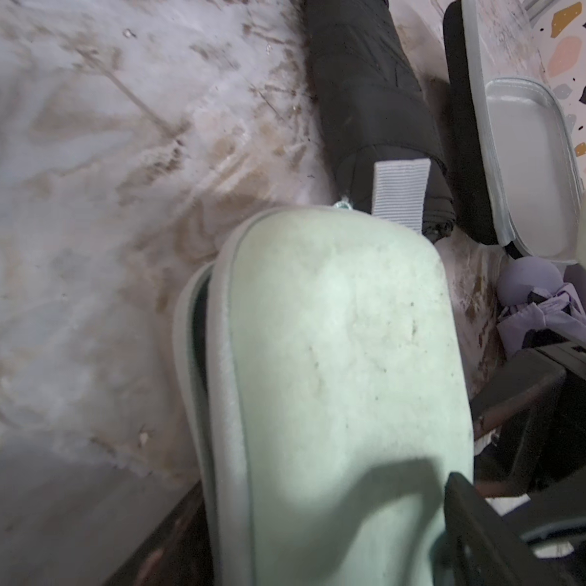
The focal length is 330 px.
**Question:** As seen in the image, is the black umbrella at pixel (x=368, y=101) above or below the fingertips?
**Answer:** above

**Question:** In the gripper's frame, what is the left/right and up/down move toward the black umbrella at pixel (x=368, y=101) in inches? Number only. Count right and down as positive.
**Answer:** +0.6, -3.8

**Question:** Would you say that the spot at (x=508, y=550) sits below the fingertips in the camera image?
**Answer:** yes

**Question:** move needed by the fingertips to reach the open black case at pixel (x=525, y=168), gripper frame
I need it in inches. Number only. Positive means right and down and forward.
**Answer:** +7.1, -2.2, +10.6

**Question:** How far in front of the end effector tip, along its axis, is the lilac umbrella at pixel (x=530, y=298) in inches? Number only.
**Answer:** 5.4

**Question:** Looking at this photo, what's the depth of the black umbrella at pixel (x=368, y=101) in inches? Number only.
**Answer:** 5.6

